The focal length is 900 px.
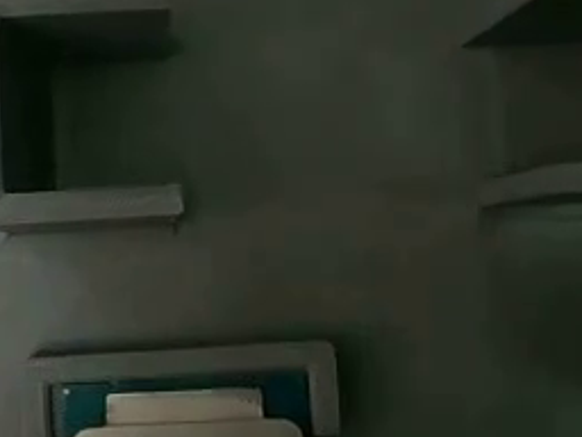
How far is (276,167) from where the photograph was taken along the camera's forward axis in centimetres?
18.1

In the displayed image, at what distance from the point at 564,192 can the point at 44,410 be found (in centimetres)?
9.8

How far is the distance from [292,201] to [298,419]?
42 mm

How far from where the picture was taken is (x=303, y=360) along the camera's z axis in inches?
6.65

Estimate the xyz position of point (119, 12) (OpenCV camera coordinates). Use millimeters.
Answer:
(-28, -33, 142)

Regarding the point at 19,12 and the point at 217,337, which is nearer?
the point at 19,12

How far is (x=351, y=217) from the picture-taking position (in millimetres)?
183

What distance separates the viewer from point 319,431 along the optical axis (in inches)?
6.66

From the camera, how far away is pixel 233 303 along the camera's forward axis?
17.9cm

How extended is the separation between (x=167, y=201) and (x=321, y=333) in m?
0.055

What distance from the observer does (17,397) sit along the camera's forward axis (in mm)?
171

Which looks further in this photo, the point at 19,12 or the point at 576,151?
the point at 576,151

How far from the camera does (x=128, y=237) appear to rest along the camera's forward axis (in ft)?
0.577

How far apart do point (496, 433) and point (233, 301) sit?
0.194ft

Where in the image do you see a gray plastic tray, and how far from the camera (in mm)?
(403, 221), 185 mm

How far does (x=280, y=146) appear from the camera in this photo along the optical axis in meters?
0.181

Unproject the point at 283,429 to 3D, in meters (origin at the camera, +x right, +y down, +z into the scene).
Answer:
(-0.002, 0.038, 0.166)
